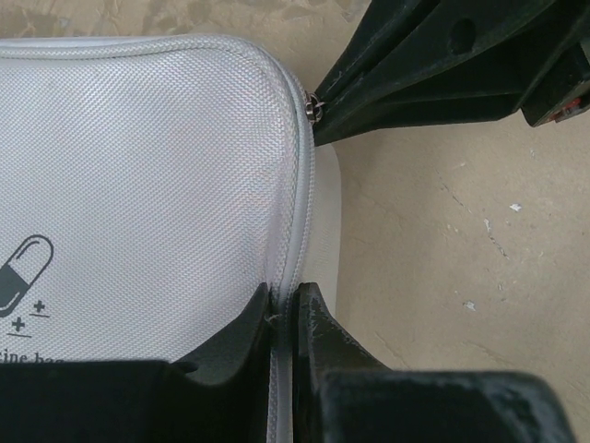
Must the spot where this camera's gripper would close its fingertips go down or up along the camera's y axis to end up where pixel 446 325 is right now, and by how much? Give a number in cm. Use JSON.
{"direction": "down", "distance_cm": 4.2}

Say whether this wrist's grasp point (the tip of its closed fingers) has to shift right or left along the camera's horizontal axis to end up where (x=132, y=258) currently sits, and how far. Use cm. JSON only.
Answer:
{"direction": "left", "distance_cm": 6.5}

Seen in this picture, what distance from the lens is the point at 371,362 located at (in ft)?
0.255

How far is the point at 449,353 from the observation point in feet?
0.837

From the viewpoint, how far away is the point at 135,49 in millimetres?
154

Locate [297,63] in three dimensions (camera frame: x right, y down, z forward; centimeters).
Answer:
(0.2, -11.0, 27.6)

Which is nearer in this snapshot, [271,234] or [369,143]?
[271,234]

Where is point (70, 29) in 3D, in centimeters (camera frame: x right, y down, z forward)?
(-16.5, -14.1, 29.8)

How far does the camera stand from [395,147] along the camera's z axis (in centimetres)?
26.5

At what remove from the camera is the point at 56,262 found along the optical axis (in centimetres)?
16.9

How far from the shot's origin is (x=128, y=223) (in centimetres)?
16.1

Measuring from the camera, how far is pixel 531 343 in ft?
0.816

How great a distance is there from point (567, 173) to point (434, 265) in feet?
0.348

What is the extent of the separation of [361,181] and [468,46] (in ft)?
0.556

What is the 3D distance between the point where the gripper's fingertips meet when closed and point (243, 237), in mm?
27

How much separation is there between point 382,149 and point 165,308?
17.5cm

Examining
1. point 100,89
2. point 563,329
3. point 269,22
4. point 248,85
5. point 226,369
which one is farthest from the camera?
point 269,22

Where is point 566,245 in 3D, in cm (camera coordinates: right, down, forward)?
(17.8, 1.6, 24.9)

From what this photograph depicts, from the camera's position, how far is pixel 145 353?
16.1 centimetres

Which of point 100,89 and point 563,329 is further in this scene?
point 563,329

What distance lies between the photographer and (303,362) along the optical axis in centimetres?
8.1

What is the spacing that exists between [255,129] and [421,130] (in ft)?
0.524

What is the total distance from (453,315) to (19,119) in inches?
10.17

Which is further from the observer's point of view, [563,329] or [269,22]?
[269,22]

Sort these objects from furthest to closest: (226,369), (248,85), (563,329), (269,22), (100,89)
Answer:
(269,22) → (563,329) → (100,89) → (248,85) → (226,369)

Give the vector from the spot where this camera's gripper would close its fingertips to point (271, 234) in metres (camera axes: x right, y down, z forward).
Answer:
(-0.008, -0.022, -0.005)

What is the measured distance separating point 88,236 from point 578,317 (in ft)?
0.939
